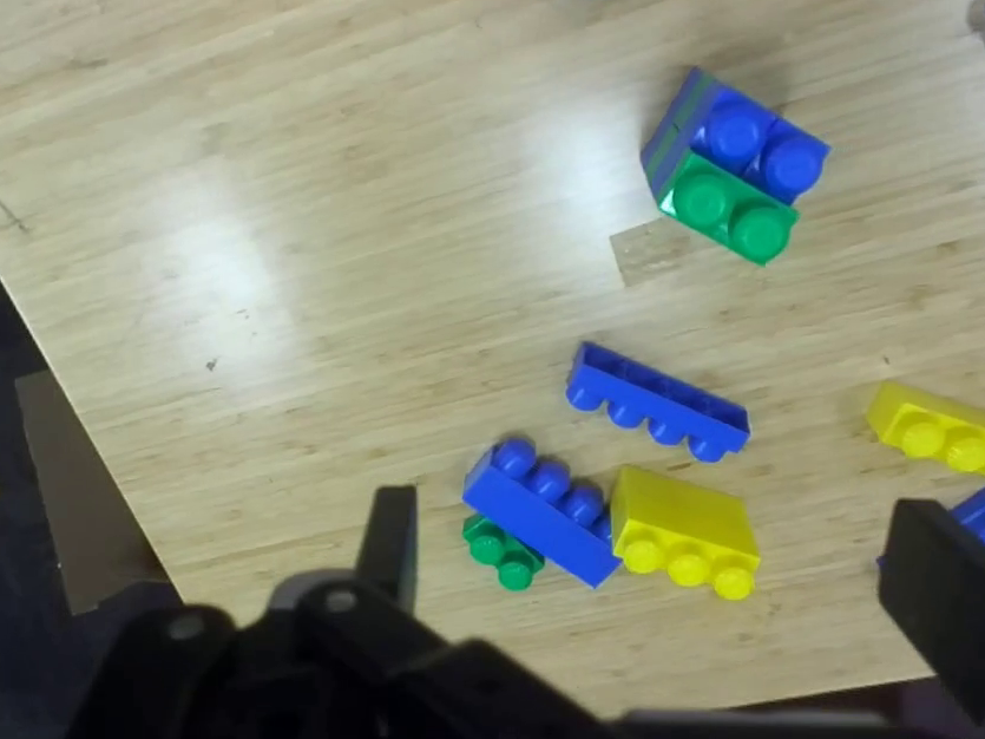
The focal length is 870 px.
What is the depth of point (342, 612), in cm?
11.2
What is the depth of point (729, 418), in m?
0.601
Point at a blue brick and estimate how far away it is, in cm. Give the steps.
Pixel: (697, 418)
Edge pixels: (573, 370), (745, 443)
Size in pixels = √((745 - 573)² + (443 - 370)²) = 187 px
Physical size ≈ 13.1 cm
Distance from the camera = focal length × physical size / size in pixels = 870 × 13.1 / 187 = 60.9 cm
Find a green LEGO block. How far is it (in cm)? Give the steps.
Pixel: (498, 551)
Edge pixels: (462, 528), (533, 578)
Size in pixels = √((533 - 462)² + (578 - 528)²) = 87 px
Physical size ≈ 6.5 cm
Distance from the camera = focal length × physical size / size in pixels = 870 × 6.5 / 87 = 65.0 cm
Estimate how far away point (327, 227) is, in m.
0.590
